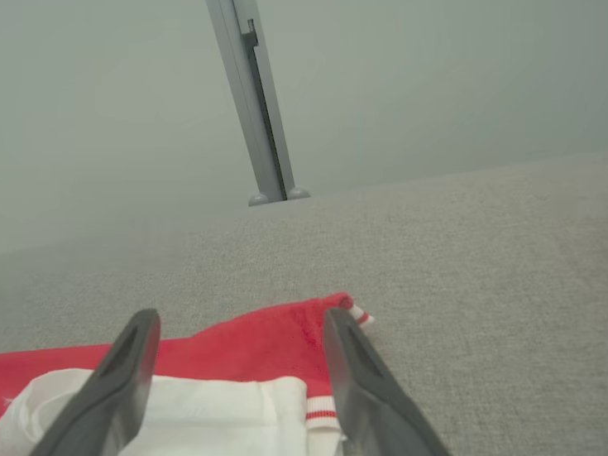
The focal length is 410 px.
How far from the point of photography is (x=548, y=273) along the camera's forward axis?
0.241 m

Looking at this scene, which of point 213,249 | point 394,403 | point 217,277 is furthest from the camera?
point 213,249

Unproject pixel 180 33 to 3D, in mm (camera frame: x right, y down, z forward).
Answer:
(-191, -297, 641)

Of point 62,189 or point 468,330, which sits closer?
point 468,330

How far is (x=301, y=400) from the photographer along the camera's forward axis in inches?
6.41

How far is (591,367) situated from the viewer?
184mm

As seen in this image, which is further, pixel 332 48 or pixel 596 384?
pixel 332 48

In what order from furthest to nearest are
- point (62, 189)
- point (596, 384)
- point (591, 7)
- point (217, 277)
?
point (62, 189), point (591, 7), point (217, 277), point (596, 384)

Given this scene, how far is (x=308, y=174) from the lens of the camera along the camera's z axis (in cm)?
73.1

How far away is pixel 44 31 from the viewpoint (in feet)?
2.108

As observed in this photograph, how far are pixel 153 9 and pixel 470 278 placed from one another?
61.1 centimetres

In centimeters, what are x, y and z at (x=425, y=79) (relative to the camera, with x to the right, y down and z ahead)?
(16.6, -20.8, 64.8)

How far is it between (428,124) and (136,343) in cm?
65.4

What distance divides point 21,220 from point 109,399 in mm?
960

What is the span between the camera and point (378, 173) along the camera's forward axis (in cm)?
72.0

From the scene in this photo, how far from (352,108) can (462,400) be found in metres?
0.557

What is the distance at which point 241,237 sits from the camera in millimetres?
342

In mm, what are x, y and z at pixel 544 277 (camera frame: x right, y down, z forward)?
(126, 27, 238)

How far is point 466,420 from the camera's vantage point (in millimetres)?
168

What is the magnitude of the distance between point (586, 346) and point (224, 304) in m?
0.186

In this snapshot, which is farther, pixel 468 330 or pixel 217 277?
pixel 217 277

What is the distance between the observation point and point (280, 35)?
0.631 m

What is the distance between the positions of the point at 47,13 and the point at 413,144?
2.018 ft
